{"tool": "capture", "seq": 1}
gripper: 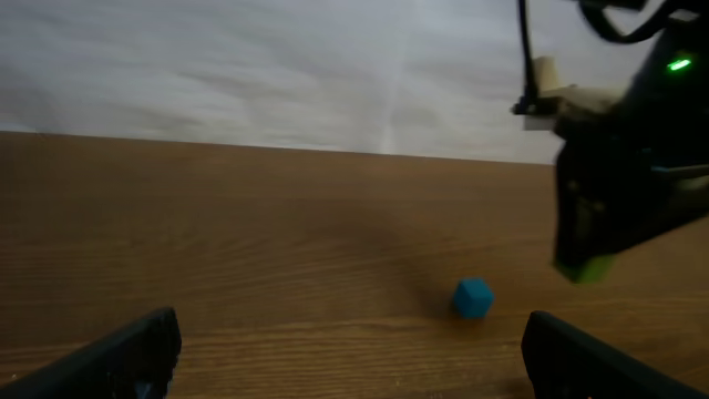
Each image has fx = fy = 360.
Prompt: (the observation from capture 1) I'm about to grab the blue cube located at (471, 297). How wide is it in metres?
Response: 0.039

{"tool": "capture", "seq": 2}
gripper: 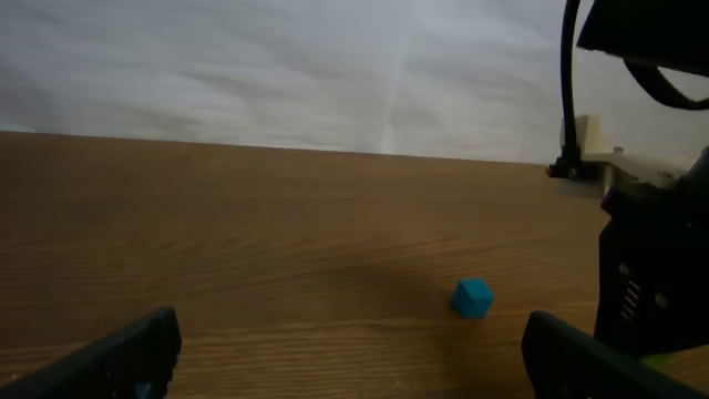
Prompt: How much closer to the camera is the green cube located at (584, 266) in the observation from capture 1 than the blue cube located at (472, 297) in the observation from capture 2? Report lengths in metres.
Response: 0.096

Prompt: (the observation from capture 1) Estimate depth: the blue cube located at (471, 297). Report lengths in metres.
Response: 0.343

